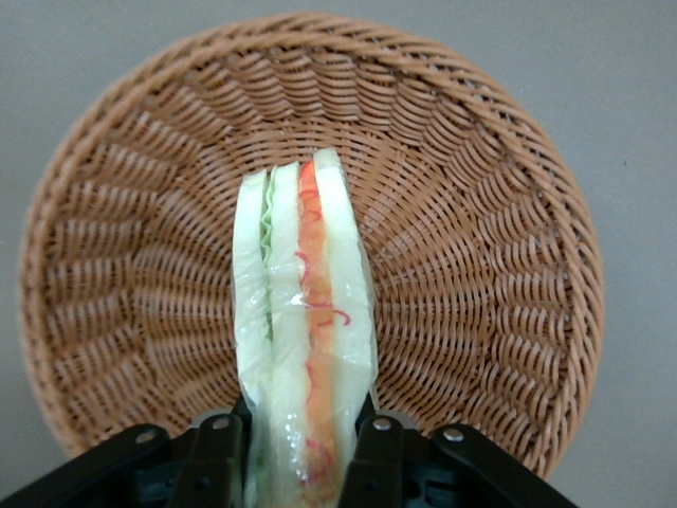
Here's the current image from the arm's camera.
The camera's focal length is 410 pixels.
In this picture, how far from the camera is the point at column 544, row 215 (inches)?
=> 7.6 inches
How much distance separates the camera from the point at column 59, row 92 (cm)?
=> 24.7 centimeters
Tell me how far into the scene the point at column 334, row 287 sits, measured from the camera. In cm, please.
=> 15.0 centimeters
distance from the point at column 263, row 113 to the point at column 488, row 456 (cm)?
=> 19.8 centimeters
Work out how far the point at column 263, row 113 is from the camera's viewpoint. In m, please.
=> 0.227 meters
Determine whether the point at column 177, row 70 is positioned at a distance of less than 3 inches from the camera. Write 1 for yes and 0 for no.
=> 0
